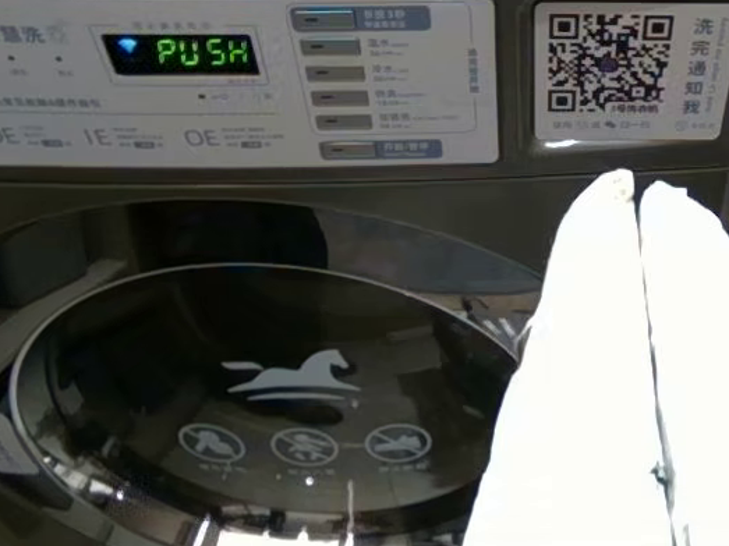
Q: how far is it the spot at 428,474 to the QR sticker at 636,68
(Unit: metres)
A: 0.453 m
Q: The QR sticker at 636,68 is how far from the camera (metres)?
A: 0.447 m
Q: What's the z-distance of the spot at 102,450 from the camera (metres)?
A: 0.823 m
